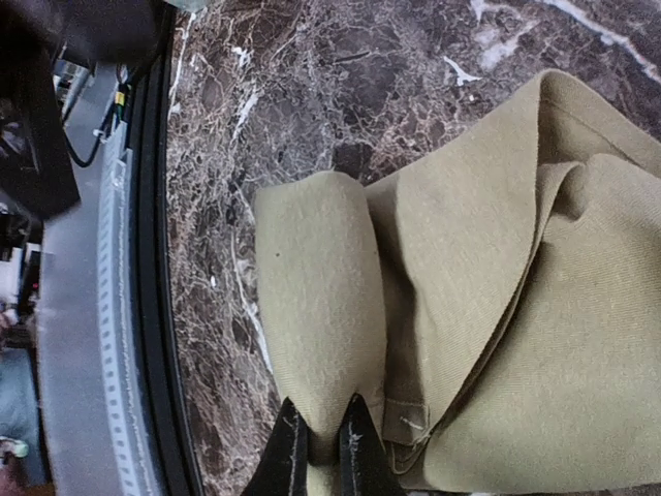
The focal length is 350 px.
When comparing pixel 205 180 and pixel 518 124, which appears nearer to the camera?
pixel 518 124

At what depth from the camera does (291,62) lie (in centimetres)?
15.8

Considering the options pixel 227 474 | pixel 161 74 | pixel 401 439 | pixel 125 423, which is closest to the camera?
pixel 401 439

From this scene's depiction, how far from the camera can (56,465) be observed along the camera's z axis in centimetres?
38.0

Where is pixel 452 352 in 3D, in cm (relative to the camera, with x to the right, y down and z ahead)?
(3.2, 2.5, 8.0)

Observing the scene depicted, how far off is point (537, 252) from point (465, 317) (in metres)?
0.023

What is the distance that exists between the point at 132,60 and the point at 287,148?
3.93 inches

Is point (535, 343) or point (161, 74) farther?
point (161, 74)

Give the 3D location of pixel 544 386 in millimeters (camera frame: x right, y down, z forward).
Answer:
(51, 32, 66)

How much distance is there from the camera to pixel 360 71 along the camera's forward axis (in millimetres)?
130

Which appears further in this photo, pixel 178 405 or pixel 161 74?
pixel 161 74

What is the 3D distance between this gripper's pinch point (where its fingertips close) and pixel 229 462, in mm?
80

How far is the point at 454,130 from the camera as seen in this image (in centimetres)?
10.3

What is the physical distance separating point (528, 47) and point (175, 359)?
0.216 metres

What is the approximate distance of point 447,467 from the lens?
7.9 centimetres

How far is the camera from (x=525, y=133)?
72 millimetres

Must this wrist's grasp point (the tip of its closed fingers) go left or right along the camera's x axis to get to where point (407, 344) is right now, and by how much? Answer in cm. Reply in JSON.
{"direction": "right", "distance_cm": 2.3}

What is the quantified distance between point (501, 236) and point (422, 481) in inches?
2.83

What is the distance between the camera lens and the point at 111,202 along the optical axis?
27.5 cm

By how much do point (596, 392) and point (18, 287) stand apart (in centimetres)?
99.7

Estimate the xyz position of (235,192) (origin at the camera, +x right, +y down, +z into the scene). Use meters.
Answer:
(-0.041, -0.027, 0.165)

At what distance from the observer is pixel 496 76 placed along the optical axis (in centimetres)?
9.6

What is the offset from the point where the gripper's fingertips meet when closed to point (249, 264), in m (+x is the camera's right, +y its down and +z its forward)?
(-0.031, -0.045, 0.058)

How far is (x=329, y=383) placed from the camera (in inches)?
3.08

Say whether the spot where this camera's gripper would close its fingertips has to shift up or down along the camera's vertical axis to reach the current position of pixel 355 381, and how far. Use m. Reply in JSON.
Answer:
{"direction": "up", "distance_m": 0.020}

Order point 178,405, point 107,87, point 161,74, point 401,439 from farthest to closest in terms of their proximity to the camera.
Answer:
1. point 107,87
2. point 161,74
3. point 178,405
4. point 401,439

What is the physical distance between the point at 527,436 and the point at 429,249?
54 mm
